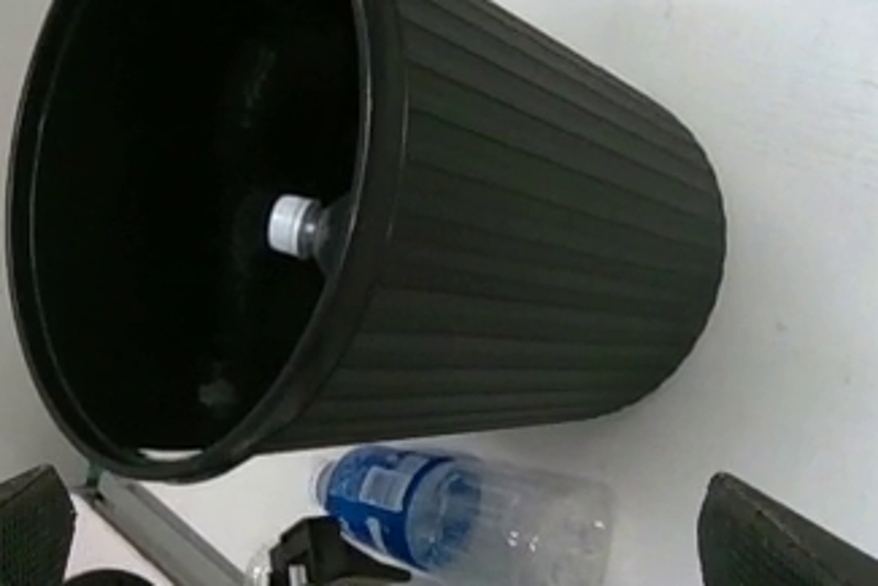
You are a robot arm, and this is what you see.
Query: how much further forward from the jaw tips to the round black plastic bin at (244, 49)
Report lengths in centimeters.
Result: roughly 34.2 cm
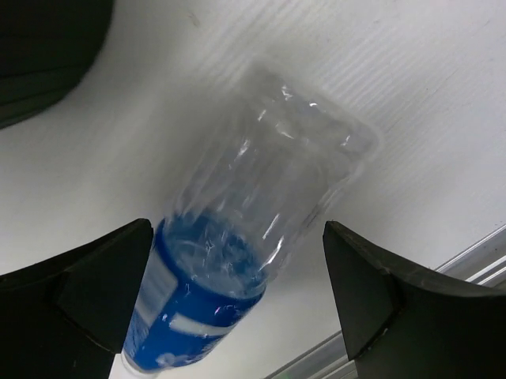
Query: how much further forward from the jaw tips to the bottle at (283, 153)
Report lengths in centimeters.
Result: roughly 4.1 cm
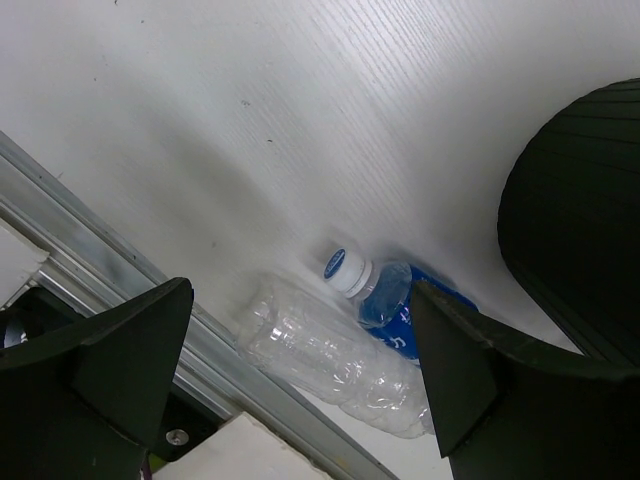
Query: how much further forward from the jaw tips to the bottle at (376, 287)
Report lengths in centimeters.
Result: roughly 7.9 cm
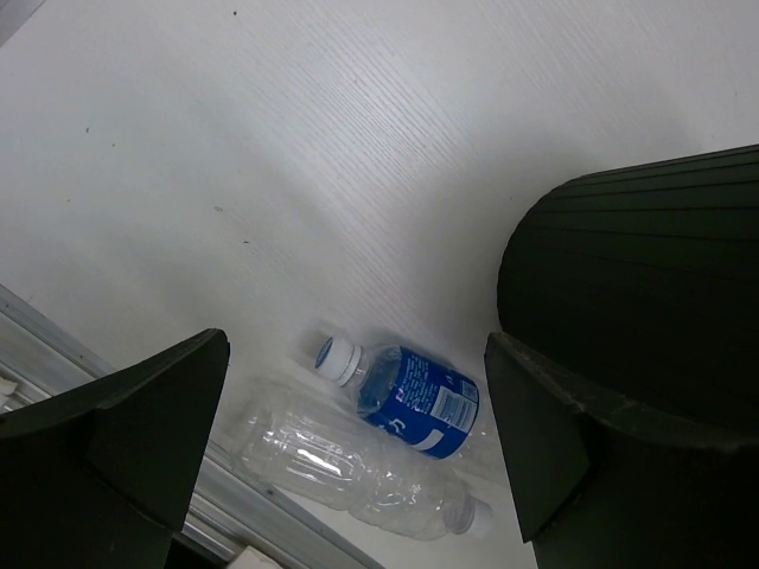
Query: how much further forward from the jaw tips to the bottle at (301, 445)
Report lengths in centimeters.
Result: roughly 3.6 cm
